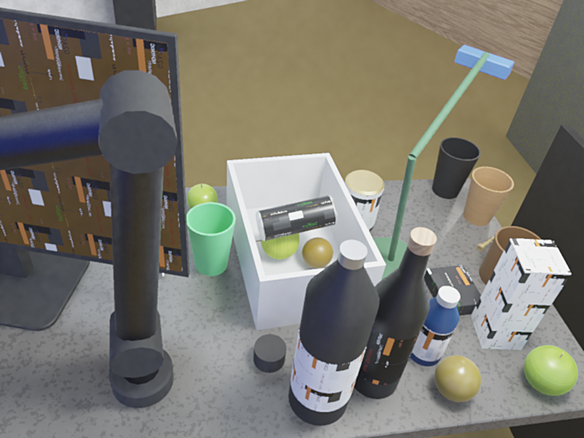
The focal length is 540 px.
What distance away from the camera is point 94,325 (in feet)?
2.783

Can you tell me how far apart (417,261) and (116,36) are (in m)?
0.420

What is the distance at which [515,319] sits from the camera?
832 millimetres

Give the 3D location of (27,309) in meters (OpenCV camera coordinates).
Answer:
(-0.417, 0.143, 0.846)

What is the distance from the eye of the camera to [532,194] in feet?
4.273

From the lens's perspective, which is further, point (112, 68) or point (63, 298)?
point (63, 298)

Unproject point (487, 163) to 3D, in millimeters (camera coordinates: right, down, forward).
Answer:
(866, -248, 2381)

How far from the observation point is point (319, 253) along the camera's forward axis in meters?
0.941

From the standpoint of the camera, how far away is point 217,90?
8.634 feet

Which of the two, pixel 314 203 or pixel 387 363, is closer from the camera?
pixel 387 363

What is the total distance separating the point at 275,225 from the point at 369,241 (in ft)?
0.515

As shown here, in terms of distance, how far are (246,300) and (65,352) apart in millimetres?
291

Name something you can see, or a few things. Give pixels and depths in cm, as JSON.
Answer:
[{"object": "box", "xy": [519, 293], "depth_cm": 79.0}, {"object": "ball", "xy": [458, 378], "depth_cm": 76.8}, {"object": "cup", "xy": [453, 167], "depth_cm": 110.6}, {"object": "cap", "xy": [269, 353], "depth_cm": 80.4}]

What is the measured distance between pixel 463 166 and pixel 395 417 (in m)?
0.547

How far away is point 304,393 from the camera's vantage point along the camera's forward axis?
0.720 metres

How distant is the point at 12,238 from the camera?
2.672 ft

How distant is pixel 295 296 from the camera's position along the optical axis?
0.835 m

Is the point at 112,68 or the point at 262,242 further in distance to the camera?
the point at 262,242
